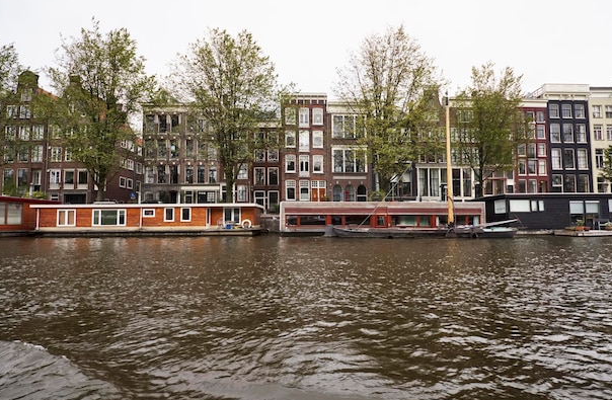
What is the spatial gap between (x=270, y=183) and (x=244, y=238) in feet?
75.7

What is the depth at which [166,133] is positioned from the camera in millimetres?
51458

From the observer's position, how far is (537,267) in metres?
12.1

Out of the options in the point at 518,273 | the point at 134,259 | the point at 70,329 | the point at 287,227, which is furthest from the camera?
the point at 287,227

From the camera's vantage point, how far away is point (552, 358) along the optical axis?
167 inches

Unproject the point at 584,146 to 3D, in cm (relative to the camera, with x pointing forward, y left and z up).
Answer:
(5510, -4157, 802)

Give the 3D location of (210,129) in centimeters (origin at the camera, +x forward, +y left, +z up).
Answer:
(4519, 1160, 859)

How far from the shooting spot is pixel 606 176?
46.5 meters

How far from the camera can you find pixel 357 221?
112 feet

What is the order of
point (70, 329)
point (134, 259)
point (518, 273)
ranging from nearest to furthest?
point (70, 329) → point (518, 273) → point (134, 259)

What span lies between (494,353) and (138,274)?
9.50 meters

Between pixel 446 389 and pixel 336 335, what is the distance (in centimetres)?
187

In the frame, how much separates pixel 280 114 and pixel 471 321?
36.1 meters

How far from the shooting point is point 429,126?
35.8m

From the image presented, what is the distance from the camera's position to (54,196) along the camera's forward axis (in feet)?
168

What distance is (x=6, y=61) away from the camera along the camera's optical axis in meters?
35.3

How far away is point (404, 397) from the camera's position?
10.9 feet

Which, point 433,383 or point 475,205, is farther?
point 475,205

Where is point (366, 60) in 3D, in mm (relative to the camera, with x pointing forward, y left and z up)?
(36600, -5945, 13782)

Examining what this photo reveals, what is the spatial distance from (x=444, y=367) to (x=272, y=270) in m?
7.95

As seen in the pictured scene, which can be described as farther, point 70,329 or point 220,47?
point 220,47

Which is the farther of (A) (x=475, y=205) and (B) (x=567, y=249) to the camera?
(A) (x=475, y=205)

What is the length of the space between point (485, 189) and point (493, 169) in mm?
10052
